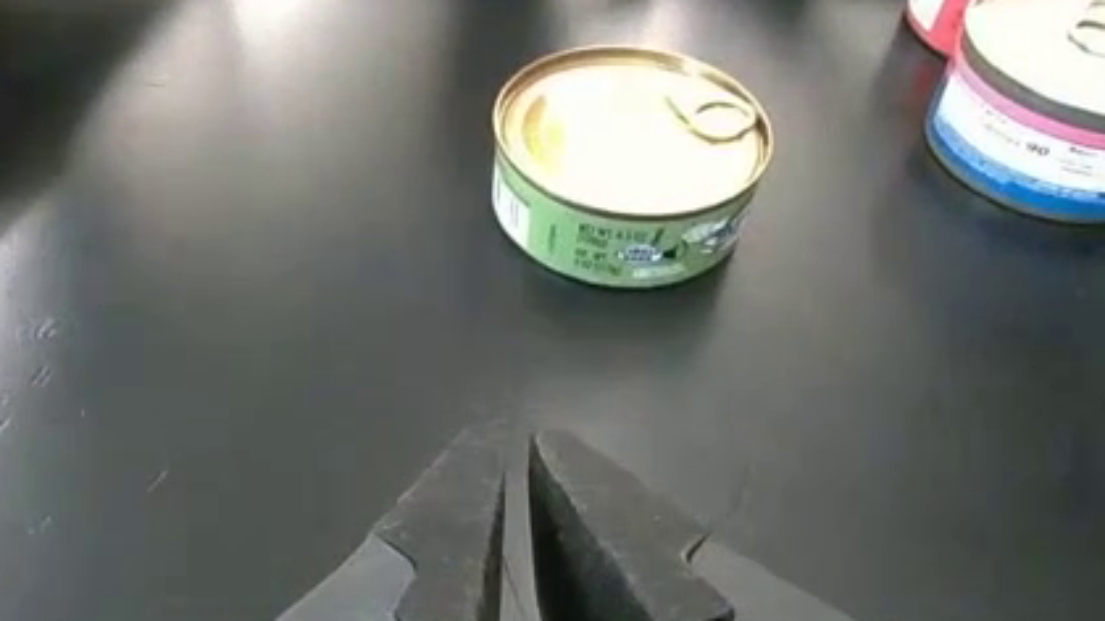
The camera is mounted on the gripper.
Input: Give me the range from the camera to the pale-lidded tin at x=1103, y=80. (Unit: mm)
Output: 264 mm.
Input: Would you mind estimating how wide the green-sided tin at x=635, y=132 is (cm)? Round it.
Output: 8 cm.
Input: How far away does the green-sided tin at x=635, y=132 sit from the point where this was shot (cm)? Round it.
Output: 26 cm.
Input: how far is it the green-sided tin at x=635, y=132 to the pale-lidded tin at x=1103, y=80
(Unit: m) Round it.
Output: 0.15 m.
